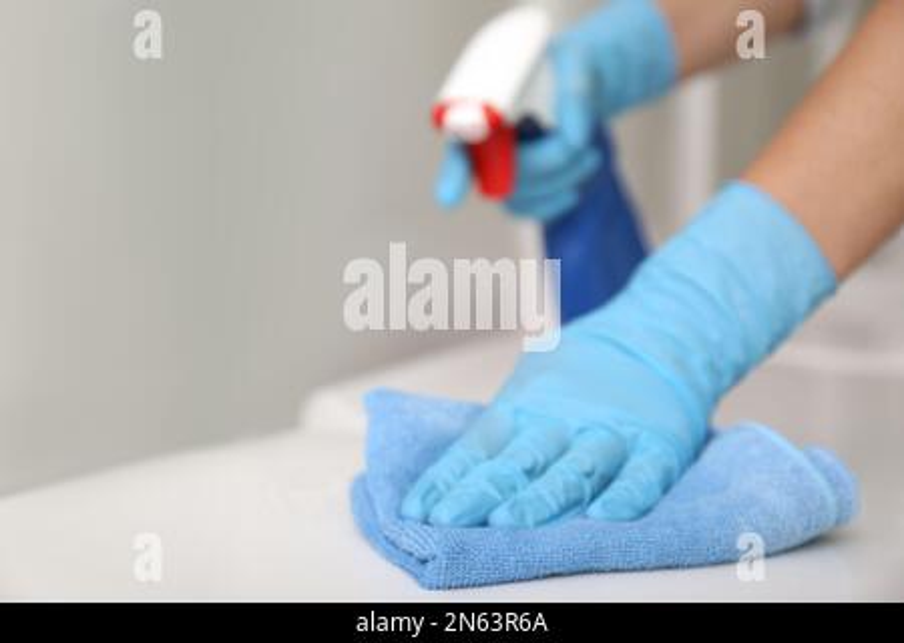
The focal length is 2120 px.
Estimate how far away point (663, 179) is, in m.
1.64
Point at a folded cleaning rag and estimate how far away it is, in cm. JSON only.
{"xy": [577, 543], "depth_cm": 93.2}
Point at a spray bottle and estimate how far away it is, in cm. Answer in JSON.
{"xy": [525, 113], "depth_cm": 124.0}
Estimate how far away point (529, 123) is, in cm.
125.3
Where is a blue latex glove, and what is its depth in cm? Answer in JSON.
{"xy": [631, 376], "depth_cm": 103.2}
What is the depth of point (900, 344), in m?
1.40
